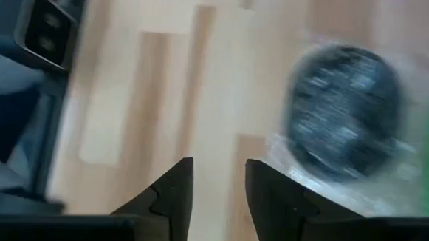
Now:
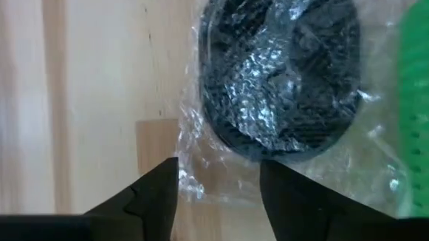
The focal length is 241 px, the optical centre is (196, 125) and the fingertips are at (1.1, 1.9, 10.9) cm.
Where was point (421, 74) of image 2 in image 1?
out of view
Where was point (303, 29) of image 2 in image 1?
[365, 96]
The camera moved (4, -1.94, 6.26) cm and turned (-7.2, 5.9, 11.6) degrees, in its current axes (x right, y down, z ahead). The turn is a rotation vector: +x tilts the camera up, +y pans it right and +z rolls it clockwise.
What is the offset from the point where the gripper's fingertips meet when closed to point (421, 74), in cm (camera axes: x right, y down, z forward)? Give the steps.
Same point in image 1: out of view, so can't triangulate
Estimated depth ≈ 10.0 cm
Right of the camera ≈ 9.5 cm
Down from the camera ≈ -2.1 cm
From the fingertips = (right, down, depth) - fingertips = (9.5, -2.1, 10.0) - (1.1, 1.9, 10.9) = (8.4, -4.0, -0.9) cm
Between the fingers? no
